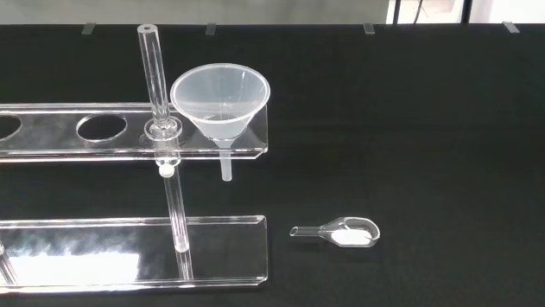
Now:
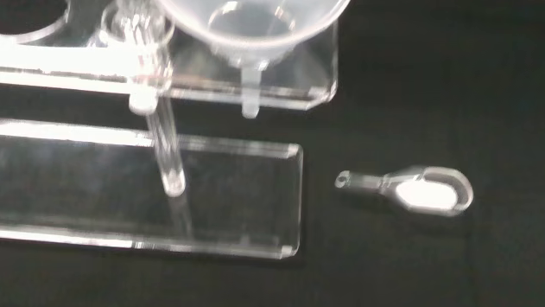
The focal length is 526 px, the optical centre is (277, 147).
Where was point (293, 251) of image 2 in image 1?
[264, 279]
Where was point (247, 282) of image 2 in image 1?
[234, 301]
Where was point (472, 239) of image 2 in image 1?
[384, 262]
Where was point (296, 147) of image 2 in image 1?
[262, 217]
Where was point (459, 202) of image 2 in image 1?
[372, 238]
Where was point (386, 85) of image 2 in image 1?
[321, 175]
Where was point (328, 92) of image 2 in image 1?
[265, 148]
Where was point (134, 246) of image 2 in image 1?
[156, 286]
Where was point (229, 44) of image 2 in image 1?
[210, 123]
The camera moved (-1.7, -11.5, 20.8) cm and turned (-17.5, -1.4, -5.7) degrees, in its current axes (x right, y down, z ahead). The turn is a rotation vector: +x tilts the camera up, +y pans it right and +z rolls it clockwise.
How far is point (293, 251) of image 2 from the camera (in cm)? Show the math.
Same point in image 1: (264, 279)
Lens distortion: small
With the camera's turn undone = (264, 279) rotated by (17.5, 1.4, 5.7) degrees = (272, 115)
Disparity in y = 115 - 251 = -136 px
Pixels from centre = 115 - 147 = -32 px
Depth = (focal length * move down - pixels from centre * move ahead) / disparity = (526 * (-11.5) - (-32) * 20.8) / (-136) = (-6049 - (-665.6)) / (-136) = -5383.4 / (-136) = 39.6 cm
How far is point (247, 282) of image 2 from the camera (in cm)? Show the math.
Same point in image 1: (234, 301)
Lens distortion: small
With the camera's turn undone = (234, 301) rotated by (17.5, 1.4, 5.7) degrees = (242, 132)
Disparity in y = 132 - 282 = -150 px
Pixels from centre = 132 - 147 = -15 px
Depth = (focal length * move down - pixels from centre * move ahead) / disparity = (526 * (-11.5) - (-15) * 20.8) / (-150) = (-6049 - (-312)) / (-150) = -5737 / (-150) = 38.2 cm
